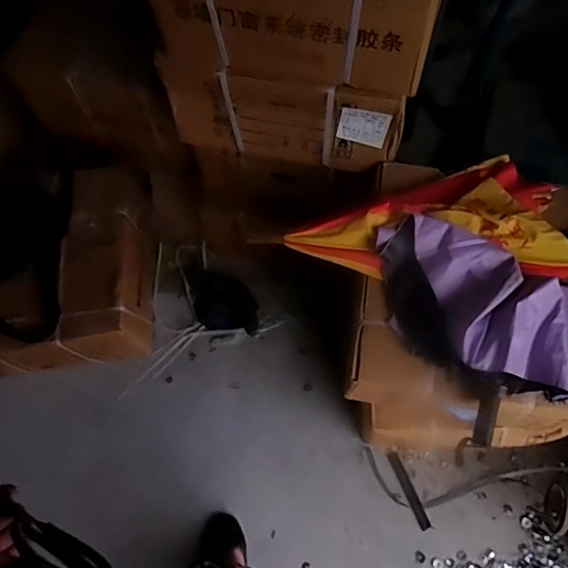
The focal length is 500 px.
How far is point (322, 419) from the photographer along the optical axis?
1.401 metres

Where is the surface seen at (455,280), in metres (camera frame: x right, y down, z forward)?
(0.321, -0.007, 0.924)

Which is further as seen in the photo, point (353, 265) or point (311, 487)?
point (311, 487)

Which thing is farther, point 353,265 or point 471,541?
point 471,541

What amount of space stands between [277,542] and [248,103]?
3.460 ft

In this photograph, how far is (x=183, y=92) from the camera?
103.3 cm

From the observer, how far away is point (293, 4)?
2.570 feet

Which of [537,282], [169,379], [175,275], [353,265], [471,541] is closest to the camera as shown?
[537,282]

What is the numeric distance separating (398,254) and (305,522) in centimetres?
76.6

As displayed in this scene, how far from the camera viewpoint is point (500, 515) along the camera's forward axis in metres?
1.295

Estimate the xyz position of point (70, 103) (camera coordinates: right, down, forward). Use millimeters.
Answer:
(-578, -494, 1403)

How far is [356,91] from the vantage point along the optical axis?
0.918m

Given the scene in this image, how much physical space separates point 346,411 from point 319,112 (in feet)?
2.633

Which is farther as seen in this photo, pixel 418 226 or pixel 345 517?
pixel 345 517

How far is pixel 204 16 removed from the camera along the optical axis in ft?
2.810

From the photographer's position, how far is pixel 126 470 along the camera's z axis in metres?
1.370

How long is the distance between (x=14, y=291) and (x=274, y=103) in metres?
0.814

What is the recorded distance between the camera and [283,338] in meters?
1.488

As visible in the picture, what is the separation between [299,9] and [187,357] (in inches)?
39.43

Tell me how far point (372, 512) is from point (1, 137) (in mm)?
1506

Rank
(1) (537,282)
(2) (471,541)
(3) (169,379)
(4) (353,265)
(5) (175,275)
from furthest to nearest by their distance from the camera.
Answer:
1. (5) (175,275)
2. (3) (169,379)
3. (2) (471,541)
4. (4) (353,265)
5. (1) (537,282)

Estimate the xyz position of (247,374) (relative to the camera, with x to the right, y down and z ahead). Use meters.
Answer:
(-0.101, 0.261, 1.474)

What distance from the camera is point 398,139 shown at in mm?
1033
